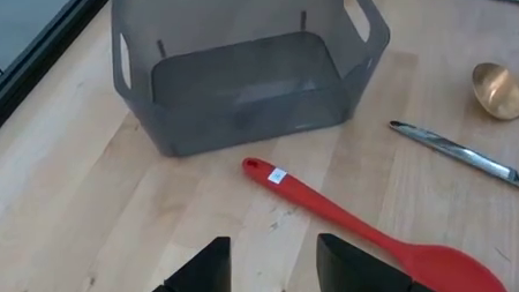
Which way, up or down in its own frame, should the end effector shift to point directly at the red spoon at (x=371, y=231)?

Down

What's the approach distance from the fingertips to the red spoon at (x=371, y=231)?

About 5.4 in

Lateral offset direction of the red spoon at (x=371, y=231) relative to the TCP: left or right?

Right

